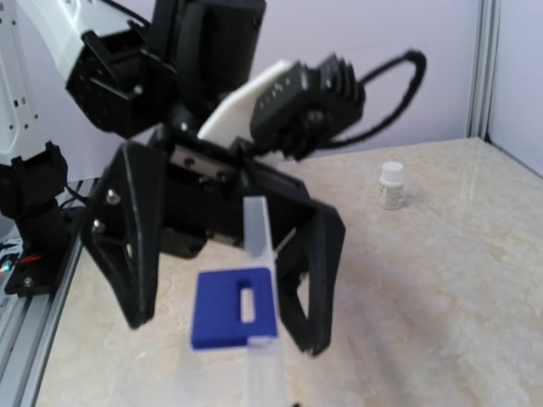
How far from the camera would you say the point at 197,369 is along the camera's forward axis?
37.4 centimetres

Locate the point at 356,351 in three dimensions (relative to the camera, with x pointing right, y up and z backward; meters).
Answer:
(0.082, -0.135, -0.379)

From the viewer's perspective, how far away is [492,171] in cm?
66.1

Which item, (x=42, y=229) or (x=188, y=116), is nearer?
(x=188, y=116)

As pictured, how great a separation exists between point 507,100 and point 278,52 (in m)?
0.441

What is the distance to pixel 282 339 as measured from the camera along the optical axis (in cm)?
40.1

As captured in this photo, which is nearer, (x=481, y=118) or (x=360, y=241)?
(x=360, y=241)

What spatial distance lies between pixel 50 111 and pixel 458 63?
756 millimetres

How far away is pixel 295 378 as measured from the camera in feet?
1.181

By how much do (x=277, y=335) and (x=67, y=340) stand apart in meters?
0.398

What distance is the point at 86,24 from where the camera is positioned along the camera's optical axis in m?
0.296

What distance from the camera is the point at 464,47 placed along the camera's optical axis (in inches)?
29.95

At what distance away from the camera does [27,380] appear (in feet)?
1.207

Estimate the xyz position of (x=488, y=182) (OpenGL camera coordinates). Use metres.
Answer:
(0.344, 0.033, -0.630)

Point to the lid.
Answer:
(257, 222)

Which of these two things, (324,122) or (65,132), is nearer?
(324,122)

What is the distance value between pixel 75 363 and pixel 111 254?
25.4 centimetres

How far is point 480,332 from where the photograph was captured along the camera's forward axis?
1.247ft

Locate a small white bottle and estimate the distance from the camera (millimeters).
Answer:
[391, 185], 569 millimeters
